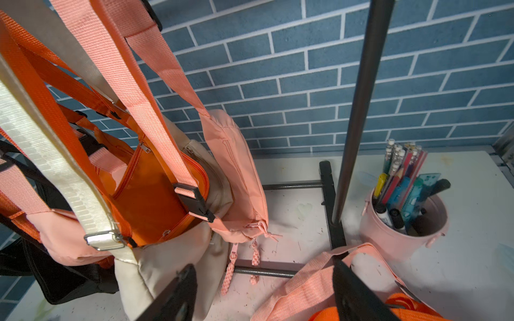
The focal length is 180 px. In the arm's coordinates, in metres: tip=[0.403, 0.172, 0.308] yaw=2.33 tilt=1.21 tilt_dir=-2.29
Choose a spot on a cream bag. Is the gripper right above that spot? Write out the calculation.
Cream bag: pixel (166, 266)
Going straight down, the gripper lands at: (303, 319)
Error right in the picture ≈ -0.148 m
Error up in the picture ≈ 0.037 m
Picture right, in the arm's axes = (cos(yaw), sin(yaw)) = (cos(2.33), sin(2.33)) = (-0.688, 0.725)
Picture up, in the arm's axes = (-sin(yaw), cos(yaw)) = (-0.725, -0.688)
Move = error right × picture right + error up × picture up = -0.148 × (-0.688, 0.725) + 0.037 × (-0.725, -0.688) = (0.075, -0.133) m
Target = tip + move = (0.403, 0.172) + (0.075, -0.133) = (0.478, 0.039) m
Length of the move = √(0.075² + (-0.133)²) = 0.153 m
Lined up (within 0.02 m)? 0.153 ≥ 0.02, so no
